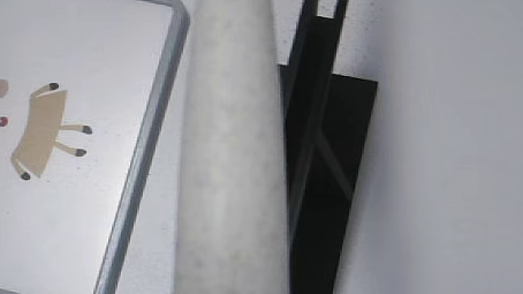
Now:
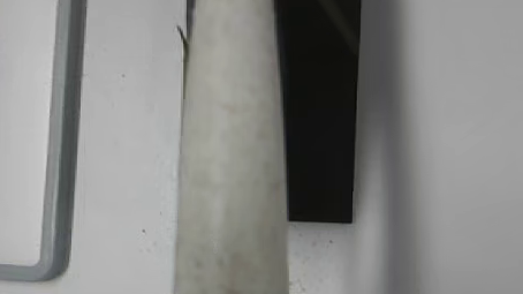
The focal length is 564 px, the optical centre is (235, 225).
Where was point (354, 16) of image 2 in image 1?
[355, 174]
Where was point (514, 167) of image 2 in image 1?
out of view
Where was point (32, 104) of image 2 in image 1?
[109, 187]
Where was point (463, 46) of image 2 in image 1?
[427, 211]
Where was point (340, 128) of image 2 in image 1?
[332, 251]
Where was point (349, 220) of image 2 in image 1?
out of view
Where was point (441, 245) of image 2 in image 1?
out of view
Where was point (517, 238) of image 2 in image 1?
out of view
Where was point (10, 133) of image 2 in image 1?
[87, 205]
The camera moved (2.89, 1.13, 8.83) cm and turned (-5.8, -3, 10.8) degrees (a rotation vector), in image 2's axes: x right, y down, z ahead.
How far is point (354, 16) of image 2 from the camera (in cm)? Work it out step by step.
In image 1: (355, 174)
Lens distortion: small
With the camera's turn undone = (355, 174) rotated by (5.8, 3, -10.8) degrees = (371, 90)
Disparity in y = 90 - 16 = 74 px
Pixels from centre = 90 - 225 = -135 px
Depth = (focal length × move down - pixels from centre × move ahead) / disparity = (564 × 1.13 - (-135) × 8.83) / 74 = (637.32 - (-1192.05)) / 74 = 1829.37 / 74 = 24.7 cm
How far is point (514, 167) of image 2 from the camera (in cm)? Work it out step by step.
In image 1: out of view, so can't triangulate
Depth by eye ≈ 24.4 cm
